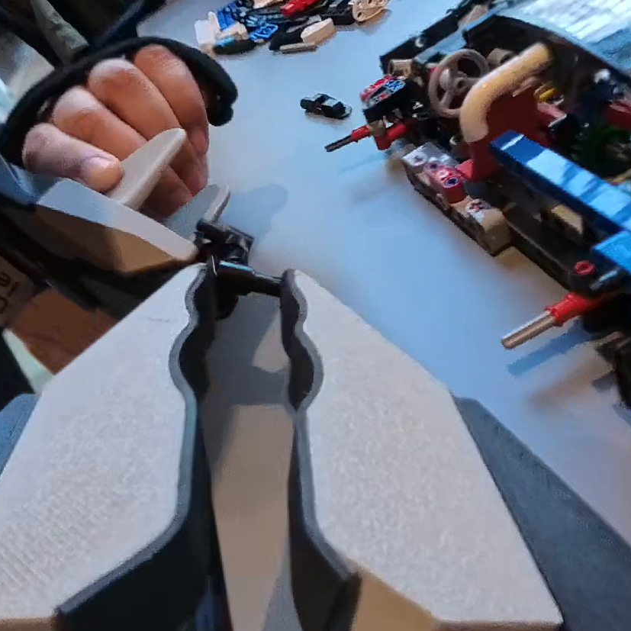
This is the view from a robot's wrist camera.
farther object (pixel (213, 387) | pixel (109, 277)) ... pixel (213, 387)
farther object (pixel (275, 394) | pixel (106, 536)) ... pixel (275, 394)
